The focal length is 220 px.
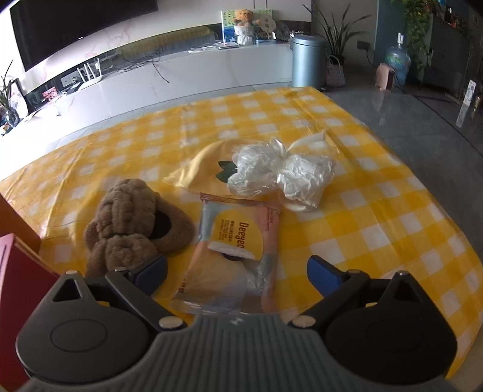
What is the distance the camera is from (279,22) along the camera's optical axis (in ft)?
4.36

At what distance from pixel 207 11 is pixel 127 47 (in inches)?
26.22

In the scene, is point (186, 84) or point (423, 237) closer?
point (423, 237)

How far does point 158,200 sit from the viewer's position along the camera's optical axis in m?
0.24

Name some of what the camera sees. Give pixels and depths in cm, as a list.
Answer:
- brown fluffy plush (133,226): 19.7 cm
- wipes packet (232,256): 18.4 cm
- plain yellow cloth (199,172): 26.9 cm

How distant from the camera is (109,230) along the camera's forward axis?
0.19 metres

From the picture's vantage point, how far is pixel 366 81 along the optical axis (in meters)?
1.61

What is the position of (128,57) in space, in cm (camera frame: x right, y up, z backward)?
(-84.6, 113.7, -133.7)

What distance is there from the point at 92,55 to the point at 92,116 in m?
0.52

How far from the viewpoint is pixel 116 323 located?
0.165 feet

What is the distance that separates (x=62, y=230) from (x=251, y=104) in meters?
0.40

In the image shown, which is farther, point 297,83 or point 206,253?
point 297,83

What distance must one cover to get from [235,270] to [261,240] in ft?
0.13

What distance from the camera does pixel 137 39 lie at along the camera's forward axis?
4.028ft

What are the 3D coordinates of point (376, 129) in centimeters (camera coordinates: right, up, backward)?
(80.0, 43.4, -108.0)

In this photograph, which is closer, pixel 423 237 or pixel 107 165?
pixel 423 237

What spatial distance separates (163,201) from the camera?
0.786ft

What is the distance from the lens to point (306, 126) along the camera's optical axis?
349 millimetres
